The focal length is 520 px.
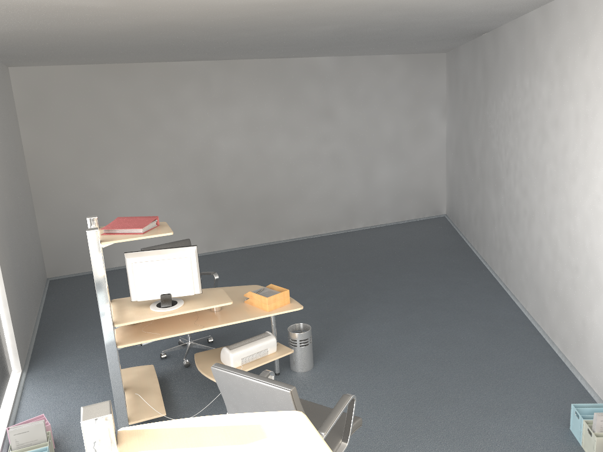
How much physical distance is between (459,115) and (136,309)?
6438 millimetres

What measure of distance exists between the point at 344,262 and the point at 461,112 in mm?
3106

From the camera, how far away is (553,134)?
4.53m

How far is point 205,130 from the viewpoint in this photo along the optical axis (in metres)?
8.06

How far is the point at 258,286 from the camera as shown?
4.60m

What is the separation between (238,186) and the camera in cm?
841

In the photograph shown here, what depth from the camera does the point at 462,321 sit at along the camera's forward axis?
535cm

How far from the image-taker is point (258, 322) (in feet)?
18.6

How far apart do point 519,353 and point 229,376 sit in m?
3.13

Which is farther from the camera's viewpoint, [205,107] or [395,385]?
[205,107]

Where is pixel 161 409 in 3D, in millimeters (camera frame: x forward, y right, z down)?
(3877, -1038, 1362)

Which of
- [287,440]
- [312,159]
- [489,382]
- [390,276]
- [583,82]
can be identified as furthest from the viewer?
[312,159]

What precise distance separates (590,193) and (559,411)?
5.26 feet

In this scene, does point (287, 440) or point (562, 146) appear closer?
point (287, 440)

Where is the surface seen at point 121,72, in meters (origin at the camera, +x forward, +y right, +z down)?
(7.47, -2.57, -2.19)

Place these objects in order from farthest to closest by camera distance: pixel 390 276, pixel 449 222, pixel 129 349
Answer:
pixel 449 222
pixel 390 276
pixel 129 349

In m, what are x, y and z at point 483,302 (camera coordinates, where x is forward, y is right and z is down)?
(5.80, 2.02, 0.85)

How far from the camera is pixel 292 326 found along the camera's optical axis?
15.3 ft

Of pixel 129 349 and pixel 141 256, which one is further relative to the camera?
pixel 129 349

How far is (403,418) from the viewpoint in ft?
12.5

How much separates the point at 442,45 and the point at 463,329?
181 inches

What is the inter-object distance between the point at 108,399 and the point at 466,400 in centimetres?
288

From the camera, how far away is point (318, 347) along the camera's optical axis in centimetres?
499
